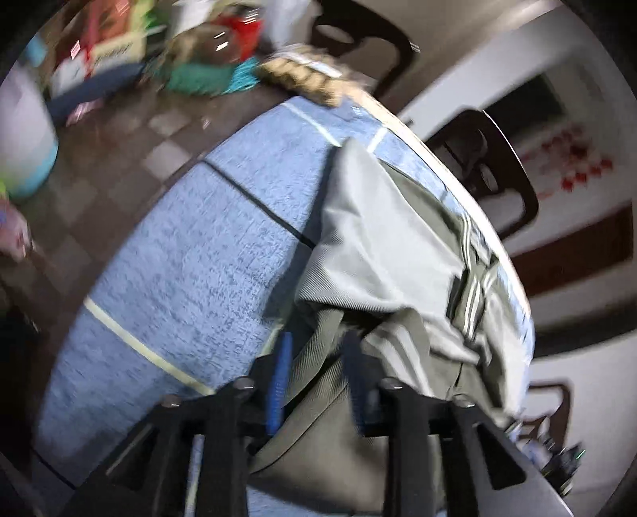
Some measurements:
| the blue checked tablecloth at (191, 255)–the olive-green garment at (382, 255) distance | 19.0 cm |
| the spot at (261, 282)–the spot at (436, 102) distance | 187.6 cm |
| the spot at (213, 363)–the spot at (215, 232) distance | 10.3 cm |
| the spot at (394, 337)–the spot at (194, 164) distance | 24.7 cm |
